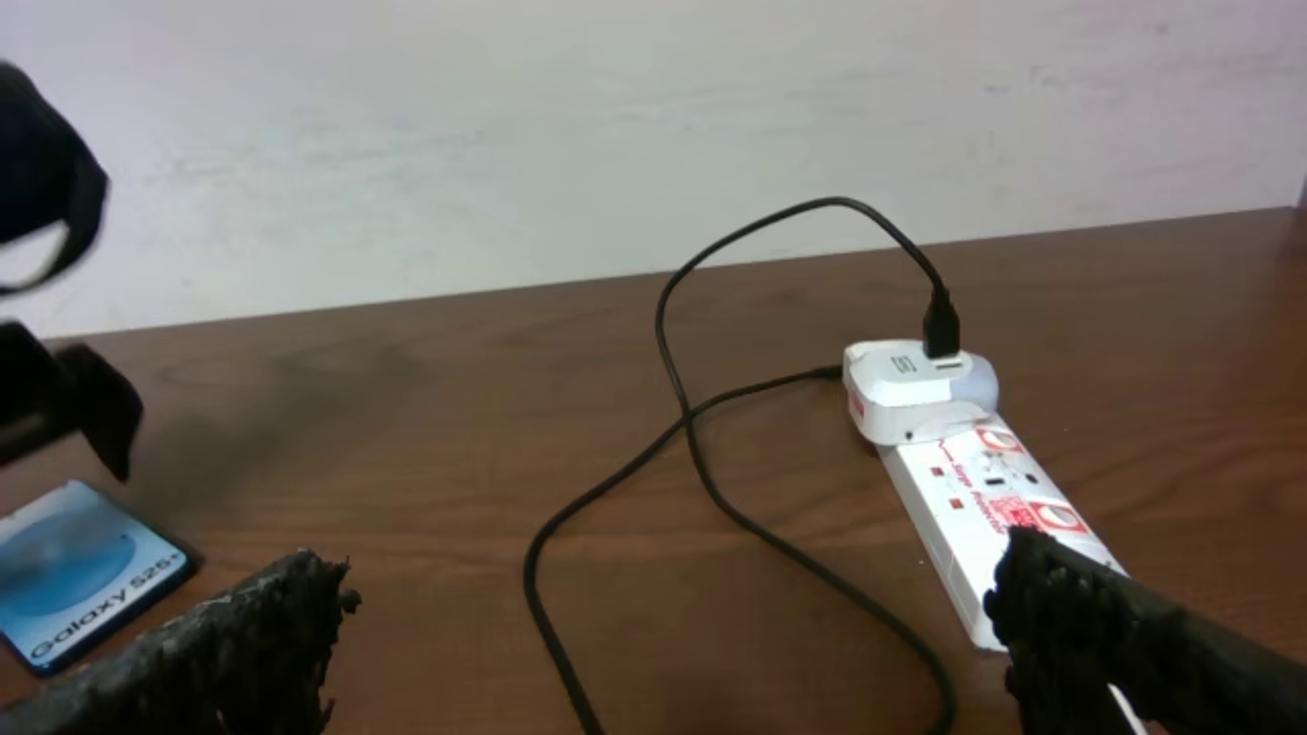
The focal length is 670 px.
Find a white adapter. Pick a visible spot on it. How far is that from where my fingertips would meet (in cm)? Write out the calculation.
Where the fingertips would meet: pixel (645, 608), depth ~ 9.5 cm
White adapter: pixel (920, 397), depth ~ 31.9 cm
Forward = object depth - fingertip depth = 31.9 - 9.5 = 22.4 cm
Right of the fingertips ~ 13.2 cm
Down from the fingertips ~ -1.9 cm
Total distance = sqrt(forward**2 + right**2 + down**2) = sqrt(22.4**2 + 13.2**2 + (-1.9)**2) = 26.1 cm
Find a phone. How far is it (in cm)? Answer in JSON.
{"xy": [88, 562], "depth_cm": 35.0}
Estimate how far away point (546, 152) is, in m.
0.555
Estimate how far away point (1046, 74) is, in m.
0.526
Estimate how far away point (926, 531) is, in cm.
30.3
